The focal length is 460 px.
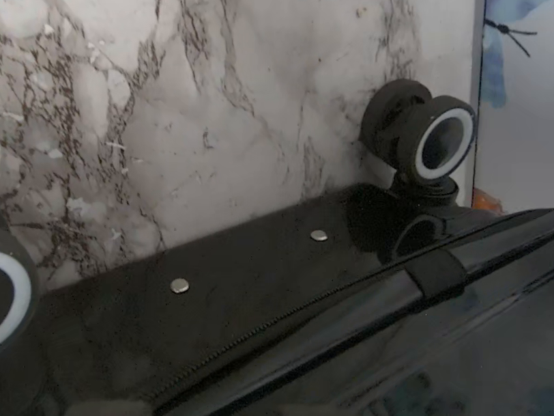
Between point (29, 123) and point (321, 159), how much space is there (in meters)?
0.195

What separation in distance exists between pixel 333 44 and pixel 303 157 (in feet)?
0.227

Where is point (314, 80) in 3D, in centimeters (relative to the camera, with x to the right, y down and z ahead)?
(2.1, -7.4, 28.8)

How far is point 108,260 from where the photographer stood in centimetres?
24.4

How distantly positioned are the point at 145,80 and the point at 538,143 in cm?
34.2

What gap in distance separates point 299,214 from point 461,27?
18.2 cm

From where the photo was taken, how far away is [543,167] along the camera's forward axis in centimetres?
43.1

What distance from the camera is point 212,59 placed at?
23.3cm

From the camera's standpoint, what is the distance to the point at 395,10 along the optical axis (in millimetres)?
307

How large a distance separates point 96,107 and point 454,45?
0.277 meters

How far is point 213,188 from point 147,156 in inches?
2.02

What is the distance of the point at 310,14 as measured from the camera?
262 mm

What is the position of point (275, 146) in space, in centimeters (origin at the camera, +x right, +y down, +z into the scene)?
(-0.3, -3.6, 29.1)

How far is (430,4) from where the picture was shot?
327 mm

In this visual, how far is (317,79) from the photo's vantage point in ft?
0.947

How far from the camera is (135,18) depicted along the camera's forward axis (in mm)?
197

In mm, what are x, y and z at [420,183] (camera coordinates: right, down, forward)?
(89, -16, 319)

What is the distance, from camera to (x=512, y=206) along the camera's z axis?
481mm
